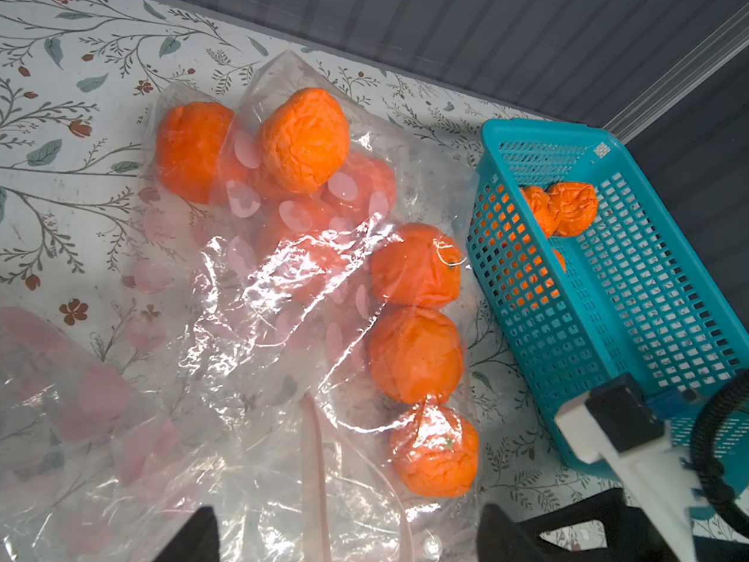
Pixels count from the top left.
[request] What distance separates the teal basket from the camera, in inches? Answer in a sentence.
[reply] Along the camera's viewing axis, the teal basket is 19.5 inches out.
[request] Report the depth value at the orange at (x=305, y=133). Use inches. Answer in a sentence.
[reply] The camera sees the orange at (x=305, y=133) at a depth of 10.0 inches.
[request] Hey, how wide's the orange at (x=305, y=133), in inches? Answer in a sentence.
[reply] The breadth of the orange at (x=305, y=133) is about 2.5 inches.
